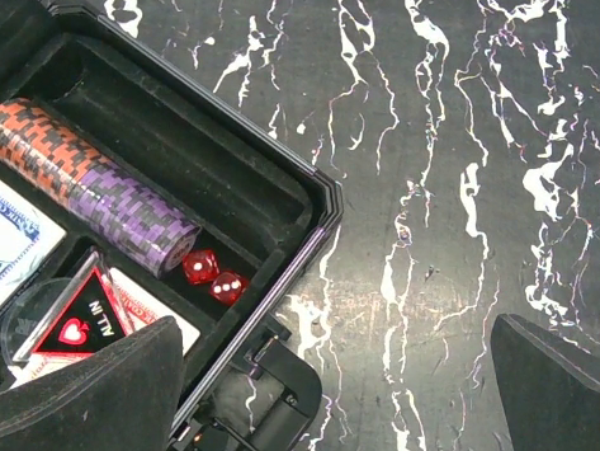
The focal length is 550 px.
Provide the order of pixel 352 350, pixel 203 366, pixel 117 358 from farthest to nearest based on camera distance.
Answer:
pixel 352 350 → pixel 203 366 → pixel 117 358

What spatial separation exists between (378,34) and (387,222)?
141 millimetres

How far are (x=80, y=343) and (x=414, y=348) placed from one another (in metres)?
0.198

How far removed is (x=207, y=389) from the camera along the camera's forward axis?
29.4 cm

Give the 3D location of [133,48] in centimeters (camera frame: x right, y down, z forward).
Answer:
(-9.8, -10.5, 34.3)

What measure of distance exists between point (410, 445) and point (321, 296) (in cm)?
10.9

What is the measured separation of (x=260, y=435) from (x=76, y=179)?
0.592 ft

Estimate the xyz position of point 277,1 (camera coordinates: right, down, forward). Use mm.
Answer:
(-15, -161, 410)

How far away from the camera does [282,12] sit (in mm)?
407

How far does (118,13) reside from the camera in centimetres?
40.5

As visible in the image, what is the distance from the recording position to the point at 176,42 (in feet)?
1.314

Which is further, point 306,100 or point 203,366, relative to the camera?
point 306,100

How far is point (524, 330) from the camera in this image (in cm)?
12.1

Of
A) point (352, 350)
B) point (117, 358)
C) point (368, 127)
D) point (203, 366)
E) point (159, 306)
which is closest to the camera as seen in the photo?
point (117, 358)

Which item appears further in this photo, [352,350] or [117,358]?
[352,350]

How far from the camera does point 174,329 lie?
144 millimetres

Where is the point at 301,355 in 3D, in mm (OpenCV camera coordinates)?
(1, 83, 349)

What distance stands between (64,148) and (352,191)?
178 mm

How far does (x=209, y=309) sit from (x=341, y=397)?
0.099 metres

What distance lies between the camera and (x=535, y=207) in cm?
37.3

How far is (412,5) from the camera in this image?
41.1cm

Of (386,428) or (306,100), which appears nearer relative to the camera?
(386,428)

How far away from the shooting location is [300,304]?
0.356 metres
